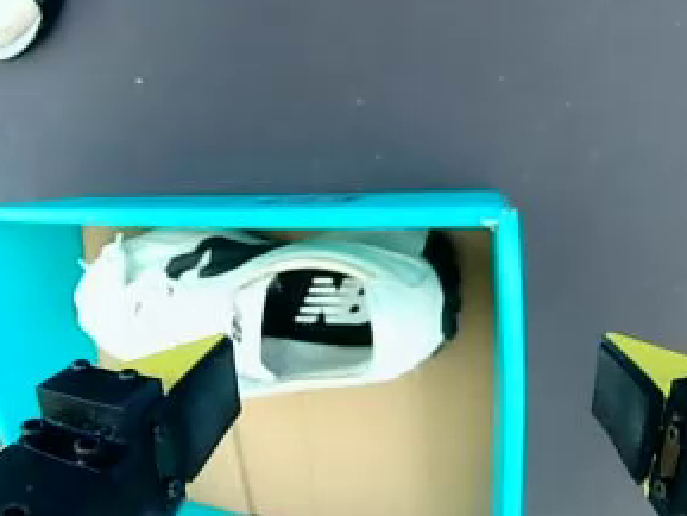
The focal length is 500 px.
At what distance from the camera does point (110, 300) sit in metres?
0.330

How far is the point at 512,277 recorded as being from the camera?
19.6cm

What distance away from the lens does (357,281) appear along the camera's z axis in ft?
1.025

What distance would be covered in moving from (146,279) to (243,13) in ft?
0.693

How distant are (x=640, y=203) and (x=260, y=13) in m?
0.313

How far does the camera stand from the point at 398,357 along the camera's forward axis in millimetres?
249

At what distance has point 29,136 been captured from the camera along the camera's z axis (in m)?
0.437

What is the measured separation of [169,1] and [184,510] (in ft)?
1.505

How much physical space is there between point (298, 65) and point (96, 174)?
216 millimetres

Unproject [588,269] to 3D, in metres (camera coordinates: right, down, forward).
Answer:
(0.166, 0.013, 0.318)

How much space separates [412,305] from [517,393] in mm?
73

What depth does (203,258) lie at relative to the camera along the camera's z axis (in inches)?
12.57

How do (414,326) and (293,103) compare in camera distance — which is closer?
(414,326)

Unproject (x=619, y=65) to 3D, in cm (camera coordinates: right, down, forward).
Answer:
(18.7, -12.6, 28.6)

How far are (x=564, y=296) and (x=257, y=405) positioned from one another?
0.252 metres

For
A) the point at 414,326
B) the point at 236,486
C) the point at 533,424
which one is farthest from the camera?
the point at 236,486

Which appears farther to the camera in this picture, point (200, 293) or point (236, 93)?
point (236, 93)

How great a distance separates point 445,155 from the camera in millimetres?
330

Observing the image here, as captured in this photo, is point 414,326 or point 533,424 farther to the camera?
point 533,424

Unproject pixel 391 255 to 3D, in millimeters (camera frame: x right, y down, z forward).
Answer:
(26, -1, 282)

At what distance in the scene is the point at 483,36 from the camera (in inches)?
12.14

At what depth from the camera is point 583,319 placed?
0.325 metres

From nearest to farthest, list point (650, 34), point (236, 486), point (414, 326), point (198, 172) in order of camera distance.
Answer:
1. point (414, 326)
2. point (650, 34)
3. point (198, 172)
4. point (236, 486)
